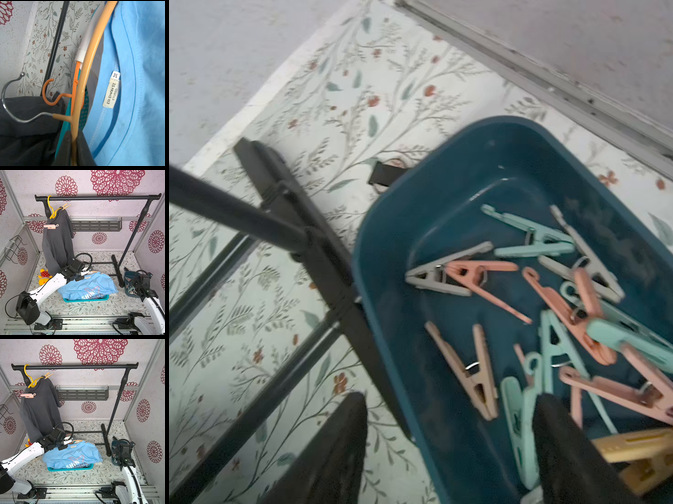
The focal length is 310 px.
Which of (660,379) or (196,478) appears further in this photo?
(196,478)

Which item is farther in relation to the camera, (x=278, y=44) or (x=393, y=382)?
(x=278, y=44)

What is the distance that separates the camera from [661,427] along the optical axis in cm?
17.6

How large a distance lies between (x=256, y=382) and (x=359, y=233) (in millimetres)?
198

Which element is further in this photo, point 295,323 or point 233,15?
point 233,15

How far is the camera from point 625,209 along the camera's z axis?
0.522 feet

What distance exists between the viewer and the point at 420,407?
0.19 m

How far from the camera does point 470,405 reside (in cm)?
22.1

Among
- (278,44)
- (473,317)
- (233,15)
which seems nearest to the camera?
(473,317)

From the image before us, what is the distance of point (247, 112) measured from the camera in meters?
0.49

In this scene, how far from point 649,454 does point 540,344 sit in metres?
0.08

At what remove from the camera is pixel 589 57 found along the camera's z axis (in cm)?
27.8

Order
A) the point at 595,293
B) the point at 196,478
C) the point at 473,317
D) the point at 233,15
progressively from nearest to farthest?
the point at 595,293 < the point at 473,317 < the point at 196,478 < the point at 233,15

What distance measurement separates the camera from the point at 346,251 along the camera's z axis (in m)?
0.32

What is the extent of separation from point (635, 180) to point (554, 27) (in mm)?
174

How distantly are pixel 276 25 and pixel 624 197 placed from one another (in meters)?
0.52

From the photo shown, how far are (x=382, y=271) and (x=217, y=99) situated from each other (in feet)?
1.38

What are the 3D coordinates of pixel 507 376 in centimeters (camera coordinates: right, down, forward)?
(6.4, 8.4, 22.2)

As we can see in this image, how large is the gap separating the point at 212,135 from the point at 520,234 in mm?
503

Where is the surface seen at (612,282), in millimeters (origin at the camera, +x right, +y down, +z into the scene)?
(130, 19, 197)

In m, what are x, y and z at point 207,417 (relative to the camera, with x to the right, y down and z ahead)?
(-0.214, 0.155, 0.342)

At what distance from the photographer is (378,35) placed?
1.339 ft

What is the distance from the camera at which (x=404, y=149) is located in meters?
0.33
